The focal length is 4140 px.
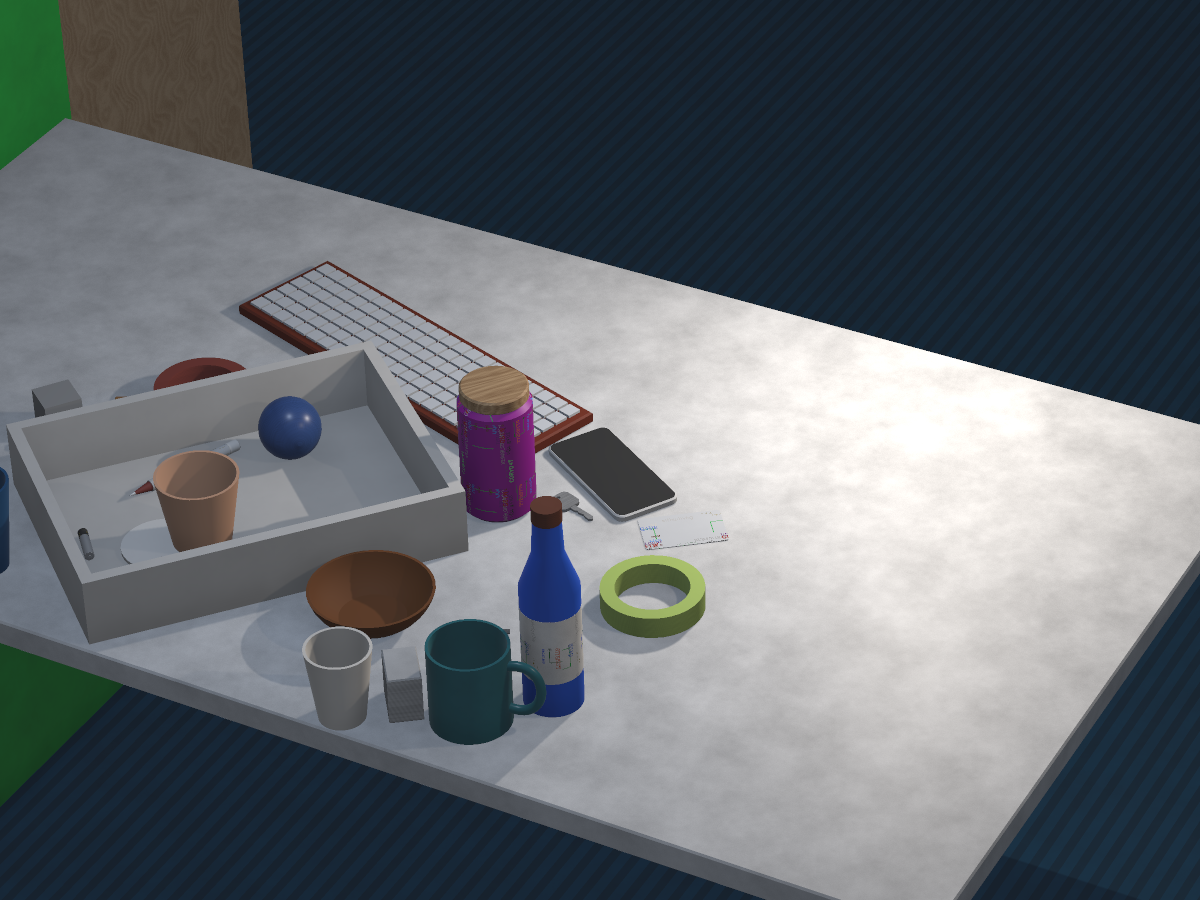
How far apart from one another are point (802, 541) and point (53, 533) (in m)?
0.758

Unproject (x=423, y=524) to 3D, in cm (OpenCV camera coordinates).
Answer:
(-17.8, 7.5, 417.9)

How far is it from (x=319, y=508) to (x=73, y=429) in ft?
0.896

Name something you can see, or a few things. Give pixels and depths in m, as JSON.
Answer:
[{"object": "cup", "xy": [198, 497], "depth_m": 4.243}, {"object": "battery", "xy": [86, 544], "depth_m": 4.221}]

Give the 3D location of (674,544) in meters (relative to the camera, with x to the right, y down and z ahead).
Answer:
(0.076, 0.096, 4.217)

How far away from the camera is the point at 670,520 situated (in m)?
4.251

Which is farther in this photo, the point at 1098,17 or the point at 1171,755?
the point at 1098,17

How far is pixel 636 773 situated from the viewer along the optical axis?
3919 millimetres

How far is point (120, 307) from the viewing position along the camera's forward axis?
461.1cm

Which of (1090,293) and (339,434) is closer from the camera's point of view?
(339,434)

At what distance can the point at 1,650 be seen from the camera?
514.2 cm

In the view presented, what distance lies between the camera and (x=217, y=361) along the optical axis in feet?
14.675

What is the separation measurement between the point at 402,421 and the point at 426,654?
1.425ft

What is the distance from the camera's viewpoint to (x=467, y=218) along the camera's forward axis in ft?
20.894

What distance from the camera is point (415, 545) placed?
13.744 feet

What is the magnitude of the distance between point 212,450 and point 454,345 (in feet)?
1.030

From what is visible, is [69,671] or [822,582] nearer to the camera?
[822,582]

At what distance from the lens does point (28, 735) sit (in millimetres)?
5253
